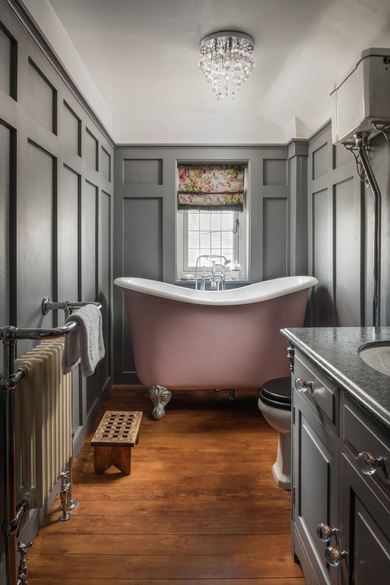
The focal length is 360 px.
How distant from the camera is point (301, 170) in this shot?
3.06m

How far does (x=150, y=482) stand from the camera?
1.79 metres

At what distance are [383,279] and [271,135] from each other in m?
1.84

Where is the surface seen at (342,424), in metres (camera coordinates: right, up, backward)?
(0.34, -0.31, -0.84)

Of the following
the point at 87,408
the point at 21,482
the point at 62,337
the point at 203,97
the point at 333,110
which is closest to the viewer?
the point at 21,482

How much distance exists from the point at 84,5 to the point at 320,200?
6.46ft

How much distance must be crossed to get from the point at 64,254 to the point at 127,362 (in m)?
1.58

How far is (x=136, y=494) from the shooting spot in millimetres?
1699

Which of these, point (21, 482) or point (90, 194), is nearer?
point (21, 482)

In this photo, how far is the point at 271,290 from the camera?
3.06 metres

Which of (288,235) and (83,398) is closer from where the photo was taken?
(83,398)

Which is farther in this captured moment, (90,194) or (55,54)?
(90,194)

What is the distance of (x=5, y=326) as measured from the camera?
1218mm

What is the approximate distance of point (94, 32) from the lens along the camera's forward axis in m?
1.95

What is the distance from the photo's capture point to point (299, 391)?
3.87 ft

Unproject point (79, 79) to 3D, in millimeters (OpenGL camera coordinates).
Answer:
(-679, 1248, -2119)

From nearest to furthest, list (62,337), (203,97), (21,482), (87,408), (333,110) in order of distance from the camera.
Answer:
(21,482) < (62,337) < (333,110) < (87,408) < (203,97)

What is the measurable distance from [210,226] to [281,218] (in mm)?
689

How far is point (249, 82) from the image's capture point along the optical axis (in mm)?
2543

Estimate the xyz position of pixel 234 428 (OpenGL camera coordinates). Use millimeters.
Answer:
(258, -897, -2373)

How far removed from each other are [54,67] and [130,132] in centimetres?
142

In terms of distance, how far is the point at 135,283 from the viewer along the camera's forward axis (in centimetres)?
288

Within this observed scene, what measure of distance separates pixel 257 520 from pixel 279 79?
8.69 feet
